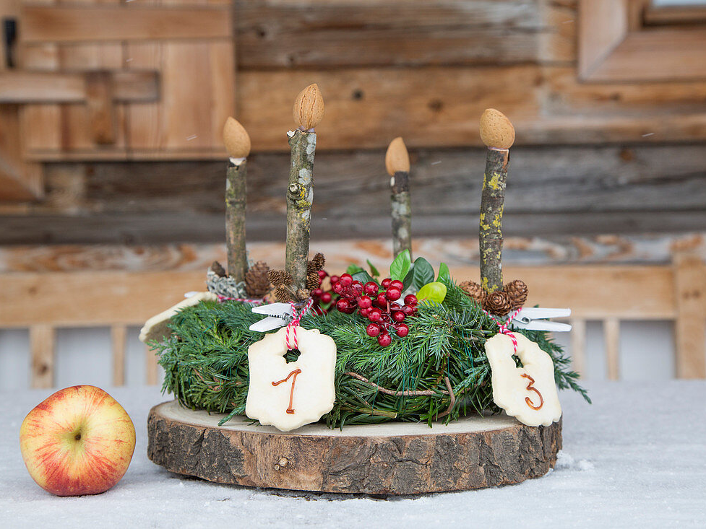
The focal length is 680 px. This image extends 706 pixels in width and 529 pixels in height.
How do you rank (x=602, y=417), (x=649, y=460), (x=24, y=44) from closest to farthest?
1. (x=649, y=460)
2. (x=602, y=417)
3. (x=24, y=44)

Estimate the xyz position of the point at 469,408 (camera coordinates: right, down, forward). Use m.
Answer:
(0.13, 0.16, 0.75)

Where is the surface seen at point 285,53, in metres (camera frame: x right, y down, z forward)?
(-0.16, -0.50, 1.63)

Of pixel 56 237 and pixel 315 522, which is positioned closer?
pixel 315 522

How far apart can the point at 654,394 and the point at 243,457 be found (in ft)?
2.95

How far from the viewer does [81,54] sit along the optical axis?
1.62 metres

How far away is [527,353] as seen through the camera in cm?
73

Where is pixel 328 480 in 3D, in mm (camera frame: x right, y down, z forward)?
(-23, 206, 650)

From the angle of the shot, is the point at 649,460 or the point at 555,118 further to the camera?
the point at 555,118

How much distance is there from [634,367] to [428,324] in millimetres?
1279

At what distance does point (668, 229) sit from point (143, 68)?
134 cm

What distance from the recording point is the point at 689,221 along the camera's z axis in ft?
5.53

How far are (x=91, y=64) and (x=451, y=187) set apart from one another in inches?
35.6

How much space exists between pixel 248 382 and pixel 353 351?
12 cm

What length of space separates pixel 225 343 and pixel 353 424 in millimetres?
165

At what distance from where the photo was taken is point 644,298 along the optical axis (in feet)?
5.37

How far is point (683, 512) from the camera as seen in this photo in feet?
1.99

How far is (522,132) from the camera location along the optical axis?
1.62 meters

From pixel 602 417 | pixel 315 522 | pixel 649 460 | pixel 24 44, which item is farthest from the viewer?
pixel 24 44

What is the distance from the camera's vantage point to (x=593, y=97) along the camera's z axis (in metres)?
1.61

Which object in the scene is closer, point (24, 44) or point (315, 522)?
point (315, 522)

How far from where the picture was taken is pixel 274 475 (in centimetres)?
66

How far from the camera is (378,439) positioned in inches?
25.4
